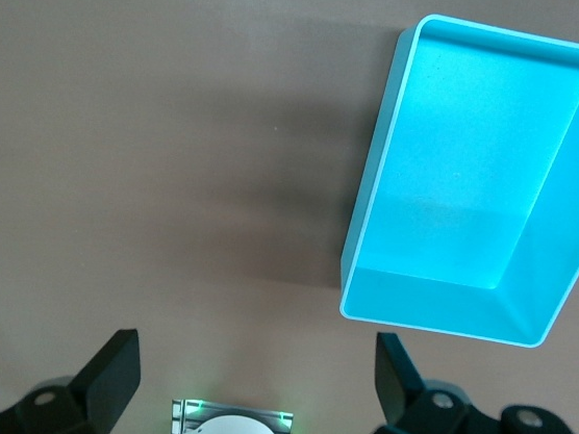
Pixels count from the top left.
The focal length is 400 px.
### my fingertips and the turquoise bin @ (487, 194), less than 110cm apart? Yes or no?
Yes

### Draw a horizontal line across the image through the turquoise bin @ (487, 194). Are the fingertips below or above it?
Below

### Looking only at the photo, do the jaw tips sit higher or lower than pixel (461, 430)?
Higher

